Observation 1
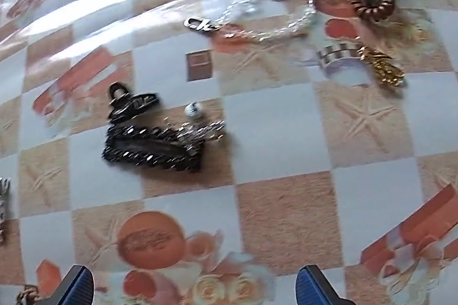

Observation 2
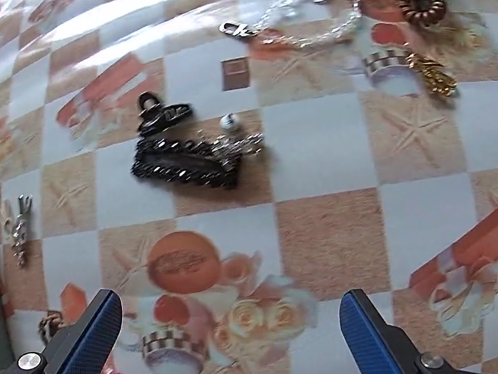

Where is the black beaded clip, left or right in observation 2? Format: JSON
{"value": "left"}

